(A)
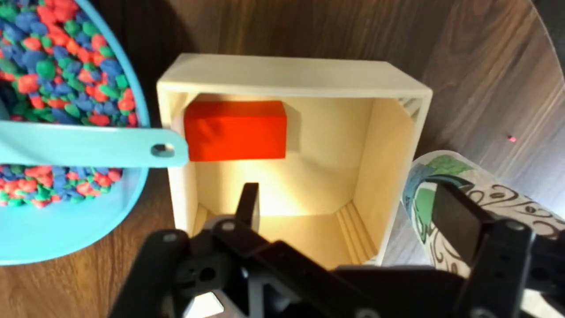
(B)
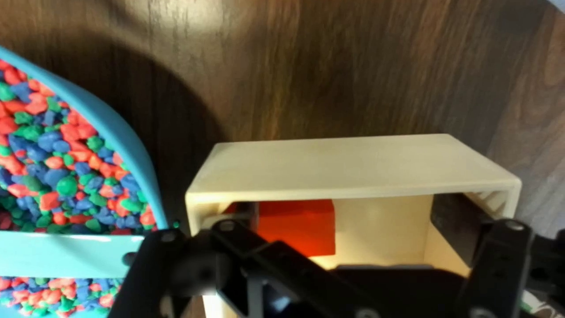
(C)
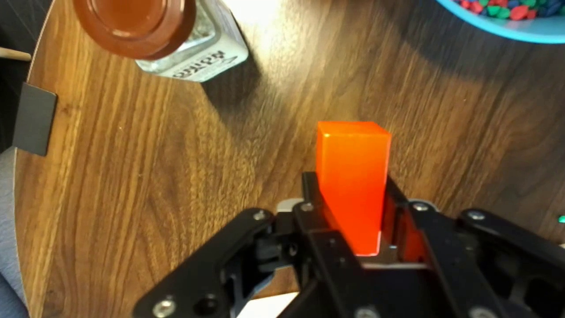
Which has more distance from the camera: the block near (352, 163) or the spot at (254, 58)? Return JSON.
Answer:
{"estimate": "spot at (254, 58)"}
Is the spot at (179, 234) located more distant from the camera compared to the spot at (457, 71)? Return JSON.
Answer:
{"estimate": true}
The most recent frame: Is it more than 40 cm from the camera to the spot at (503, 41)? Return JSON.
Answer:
{"estimate": false}
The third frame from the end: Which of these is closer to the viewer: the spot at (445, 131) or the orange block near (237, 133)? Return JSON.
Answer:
{"estimate": "orange block near (237, 133)"}
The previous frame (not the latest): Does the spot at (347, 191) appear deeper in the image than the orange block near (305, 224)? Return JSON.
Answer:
{"estimate": false}
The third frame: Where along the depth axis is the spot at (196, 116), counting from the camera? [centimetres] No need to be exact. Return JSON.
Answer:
{"estimate_cm": 23}
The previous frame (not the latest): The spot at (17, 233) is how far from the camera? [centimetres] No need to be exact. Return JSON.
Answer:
{"estimate_cm": 13}
